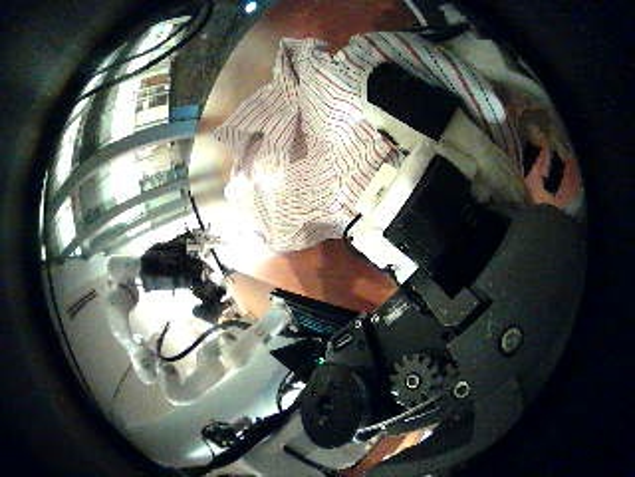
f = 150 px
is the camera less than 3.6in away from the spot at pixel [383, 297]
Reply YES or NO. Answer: NO
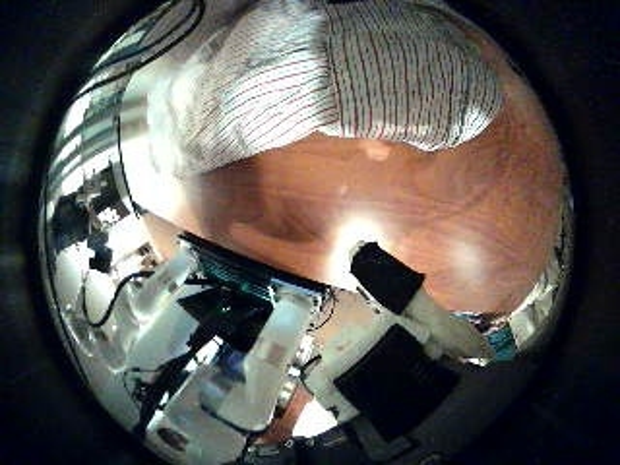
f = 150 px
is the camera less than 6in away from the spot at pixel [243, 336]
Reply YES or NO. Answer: NO
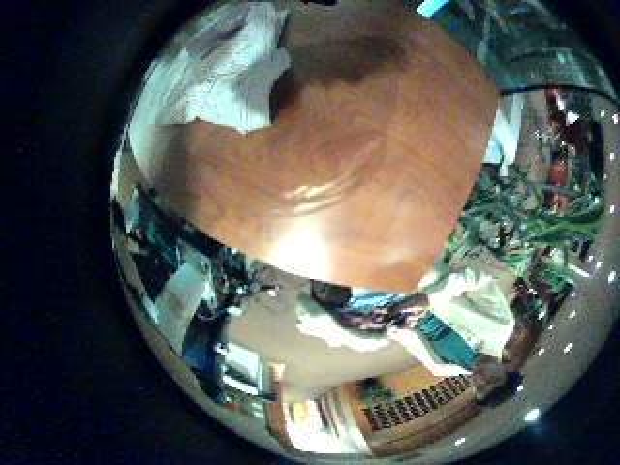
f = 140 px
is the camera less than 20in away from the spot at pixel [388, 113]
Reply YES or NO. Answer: YES
